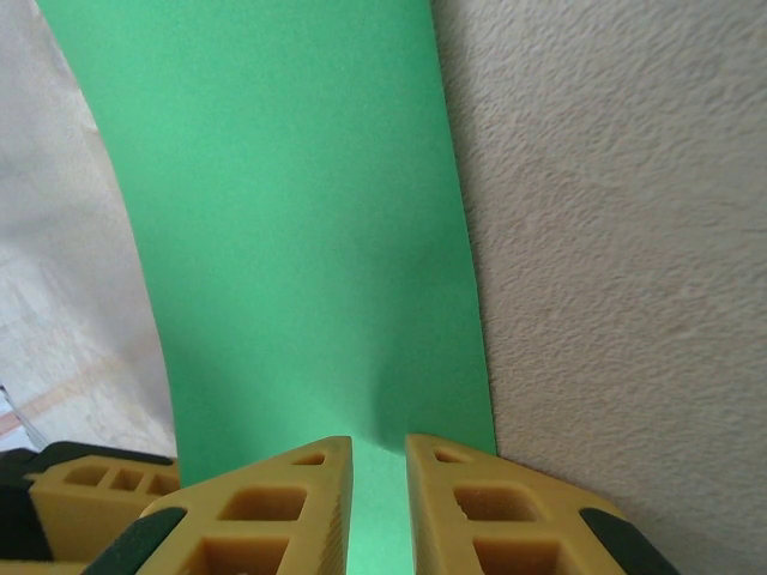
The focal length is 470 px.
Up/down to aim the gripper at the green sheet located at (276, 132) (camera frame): Up
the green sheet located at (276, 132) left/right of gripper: Left
